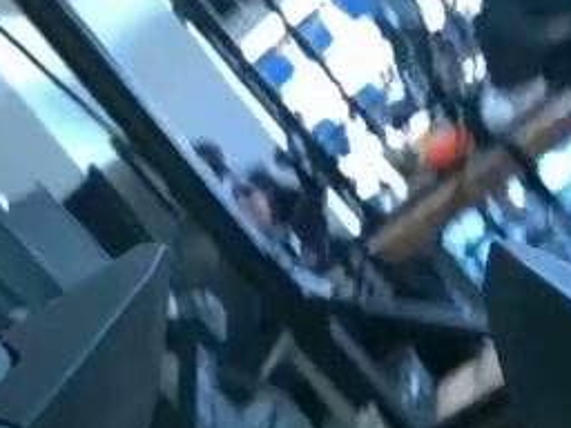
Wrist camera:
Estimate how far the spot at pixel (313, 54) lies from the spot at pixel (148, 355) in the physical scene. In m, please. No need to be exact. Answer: 3.91 m
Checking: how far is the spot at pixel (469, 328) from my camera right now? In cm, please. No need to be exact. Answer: 74 cm
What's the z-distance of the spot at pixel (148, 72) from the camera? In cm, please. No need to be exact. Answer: 408 cm
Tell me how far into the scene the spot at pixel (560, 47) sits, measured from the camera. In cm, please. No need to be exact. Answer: 48 cm
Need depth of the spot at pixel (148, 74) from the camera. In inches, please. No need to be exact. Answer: 161 in
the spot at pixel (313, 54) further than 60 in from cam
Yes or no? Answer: yes
